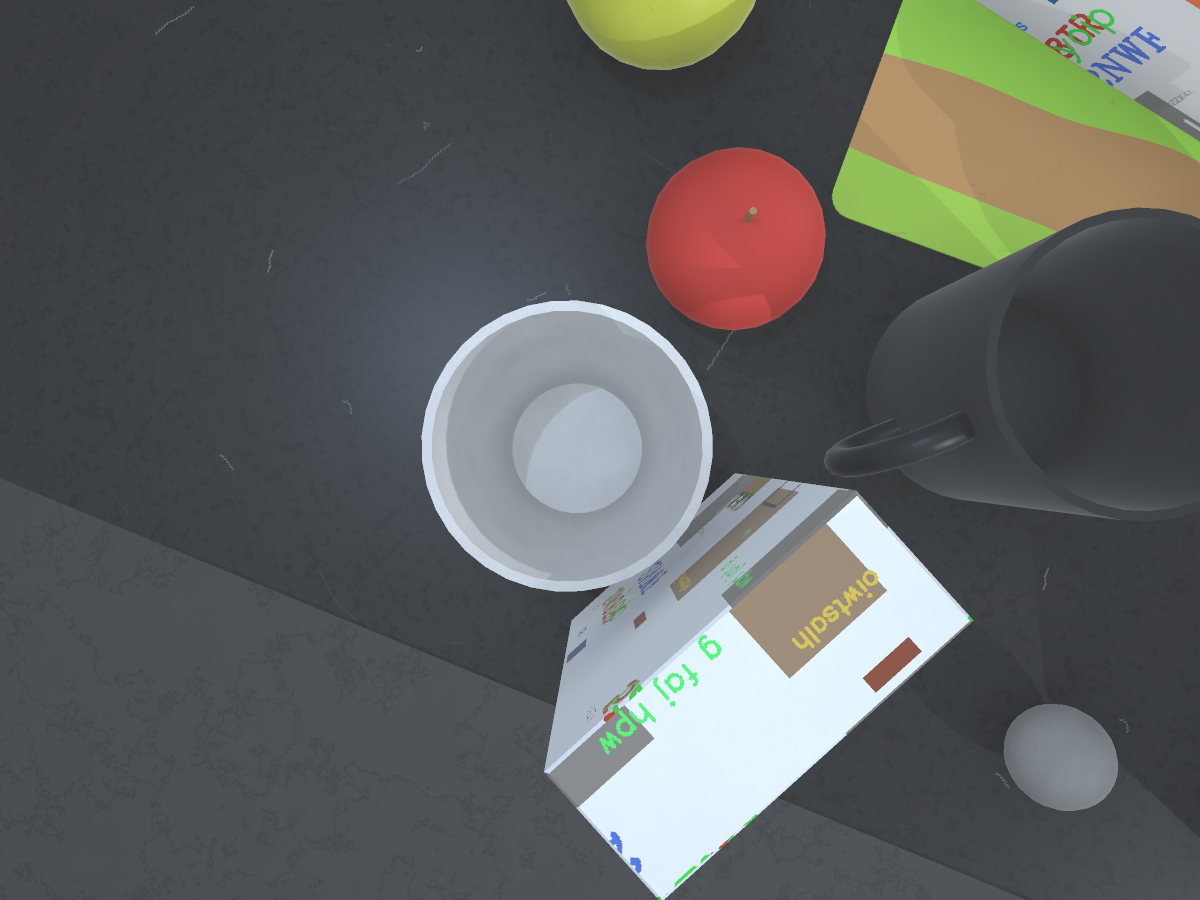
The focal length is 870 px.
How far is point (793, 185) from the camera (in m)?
0.31
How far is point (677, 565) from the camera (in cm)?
28.1
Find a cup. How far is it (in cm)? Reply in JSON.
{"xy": [567, 446], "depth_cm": 36.1}
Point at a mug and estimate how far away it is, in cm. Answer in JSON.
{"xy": [1059, 376], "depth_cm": 36.0}
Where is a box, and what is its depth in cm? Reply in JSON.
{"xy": [736, 667], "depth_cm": 18.9}
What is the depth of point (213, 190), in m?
0.36
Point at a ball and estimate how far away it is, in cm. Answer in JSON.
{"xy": [1060, 757], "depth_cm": 32.6}
